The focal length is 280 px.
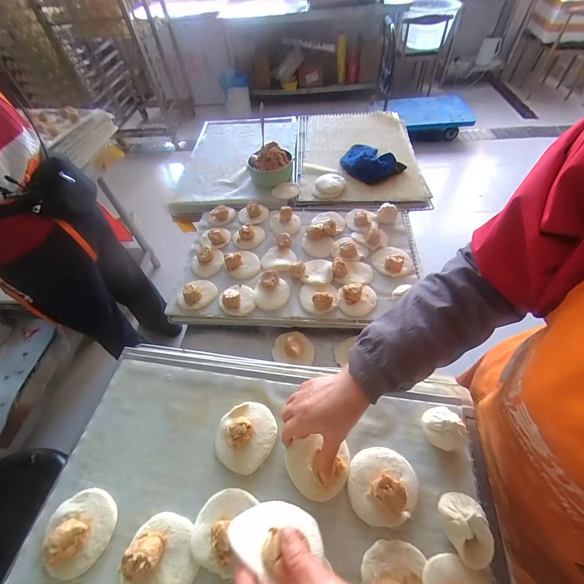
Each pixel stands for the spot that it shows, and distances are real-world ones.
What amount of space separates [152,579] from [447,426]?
42.0 cm

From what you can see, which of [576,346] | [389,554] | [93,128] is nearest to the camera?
[576,346]

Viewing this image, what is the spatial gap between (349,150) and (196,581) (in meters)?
1.15

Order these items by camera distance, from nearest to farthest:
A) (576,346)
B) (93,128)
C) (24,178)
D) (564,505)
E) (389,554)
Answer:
(576,346) → (564,505) → (389,554) → (24,178) → (93,128)

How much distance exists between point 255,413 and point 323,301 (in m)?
0.27

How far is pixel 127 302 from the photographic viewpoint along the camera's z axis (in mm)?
1338

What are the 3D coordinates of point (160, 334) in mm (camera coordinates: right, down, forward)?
(-707, 231, 1516)

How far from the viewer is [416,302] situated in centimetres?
36.3

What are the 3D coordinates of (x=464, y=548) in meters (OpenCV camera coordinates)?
(0.198, 0.295, 0.323)

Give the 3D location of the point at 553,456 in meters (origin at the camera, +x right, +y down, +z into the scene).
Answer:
(0.234, 0.147, 0.252)

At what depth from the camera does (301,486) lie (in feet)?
1.31

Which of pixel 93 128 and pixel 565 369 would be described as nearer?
pixel 565 369

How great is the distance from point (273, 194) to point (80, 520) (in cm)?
84.0

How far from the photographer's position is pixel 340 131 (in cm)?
108.1

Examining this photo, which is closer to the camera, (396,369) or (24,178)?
(396,369)

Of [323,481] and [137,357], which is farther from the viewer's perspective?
[137,357]

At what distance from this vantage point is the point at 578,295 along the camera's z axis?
0.23 meters

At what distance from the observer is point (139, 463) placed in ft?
1.42

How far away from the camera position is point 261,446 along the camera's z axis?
426 millimetres

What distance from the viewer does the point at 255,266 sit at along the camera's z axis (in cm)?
72.7

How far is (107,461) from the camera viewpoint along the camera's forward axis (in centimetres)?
43.2

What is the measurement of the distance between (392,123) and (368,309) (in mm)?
885

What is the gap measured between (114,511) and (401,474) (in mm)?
401
